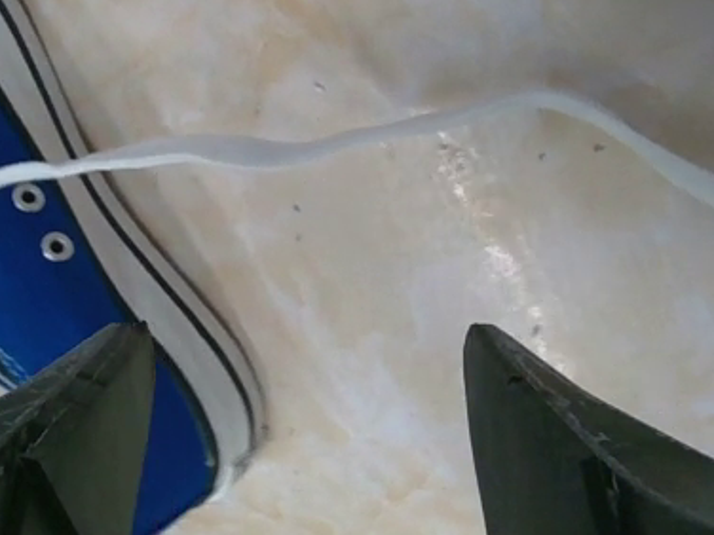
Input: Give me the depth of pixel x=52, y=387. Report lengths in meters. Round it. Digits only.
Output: 0.11
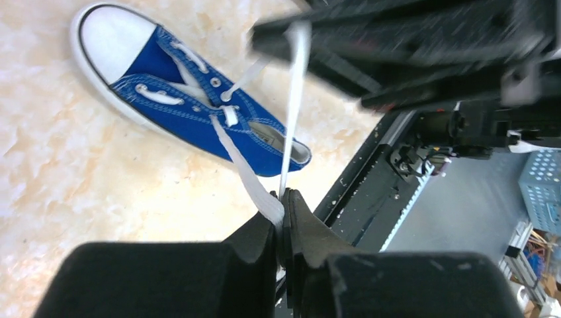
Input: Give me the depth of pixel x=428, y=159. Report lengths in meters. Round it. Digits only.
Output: 0.53
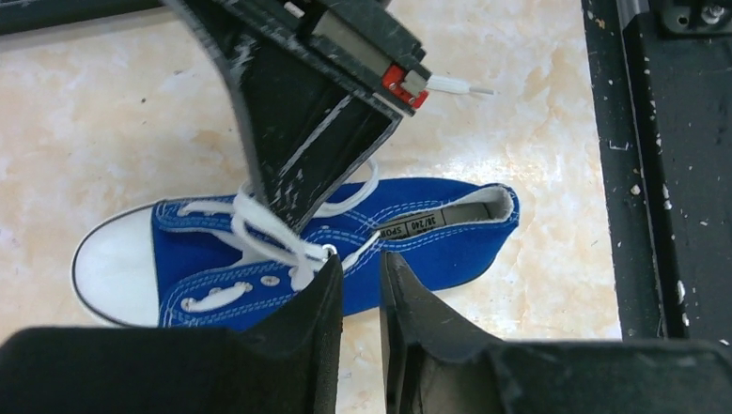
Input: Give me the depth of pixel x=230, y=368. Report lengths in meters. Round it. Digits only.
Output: 0.04
